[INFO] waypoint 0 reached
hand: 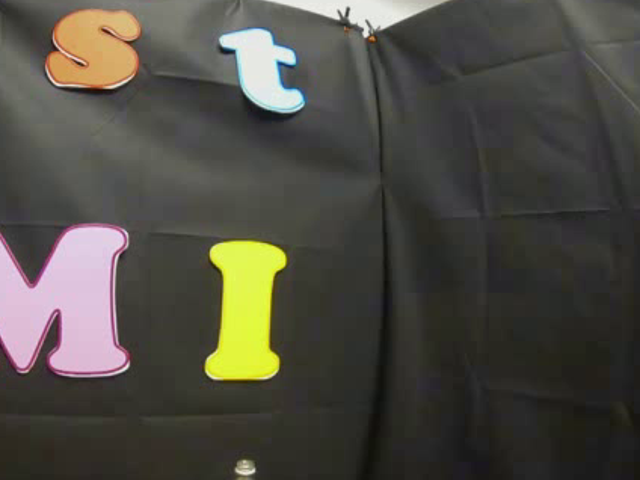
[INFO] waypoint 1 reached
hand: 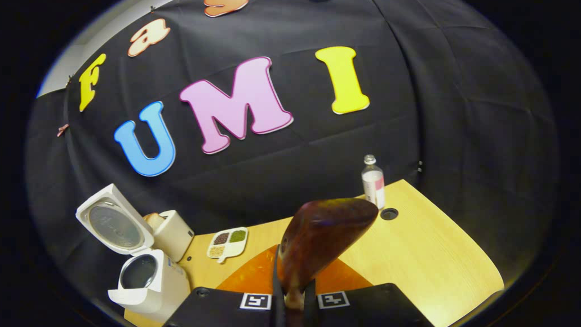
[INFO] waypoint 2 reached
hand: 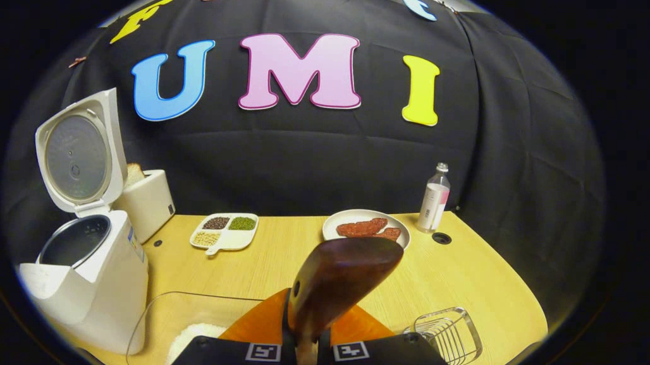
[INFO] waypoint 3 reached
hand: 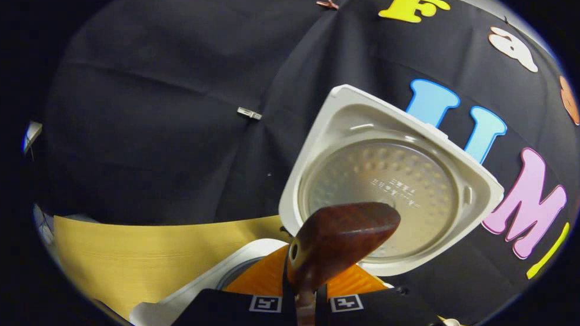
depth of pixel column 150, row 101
53.8 centimetres
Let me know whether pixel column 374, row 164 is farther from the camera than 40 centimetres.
No
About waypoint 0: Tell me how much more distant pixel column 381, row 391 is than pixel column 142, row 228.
23.2 centimetres
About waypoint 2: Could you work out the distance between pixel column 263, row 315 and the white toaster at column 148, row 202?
50.4 centimetres
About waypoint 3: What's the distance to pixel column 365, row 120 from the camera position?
16.9 centimetres
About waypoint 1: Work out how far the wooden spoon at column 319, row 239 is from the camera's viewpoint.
6.0 centimetres
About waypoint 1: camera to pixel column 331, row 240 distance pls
6.0 centimetres
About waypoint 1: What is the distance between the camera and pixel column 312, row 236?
6.0 centimetres
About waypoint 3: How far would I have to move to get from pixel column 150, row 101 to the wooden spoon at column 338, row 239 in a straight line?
79.7 centimetres
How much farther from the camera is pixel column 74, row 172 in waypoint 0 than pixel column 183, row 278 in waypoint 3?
59.6 centimetres
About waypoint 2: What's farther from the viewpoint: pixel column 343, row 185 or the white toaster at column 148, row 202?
Pixel column 343, row 185
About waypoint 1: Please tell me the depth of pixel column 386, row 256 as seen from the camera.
32.8 centimetres
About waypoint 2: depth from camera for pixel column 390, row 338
5.9 centimetres
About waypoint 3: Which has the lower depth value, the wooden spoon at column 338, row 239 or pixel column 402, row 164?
The wooden spoon at column 338, row 239
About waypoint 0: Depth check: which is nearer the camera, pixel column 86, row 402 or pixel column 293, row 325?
Pixel column 86, row 402
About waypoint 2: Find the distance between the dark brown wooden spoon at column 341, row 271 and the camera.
5.7 centimetres
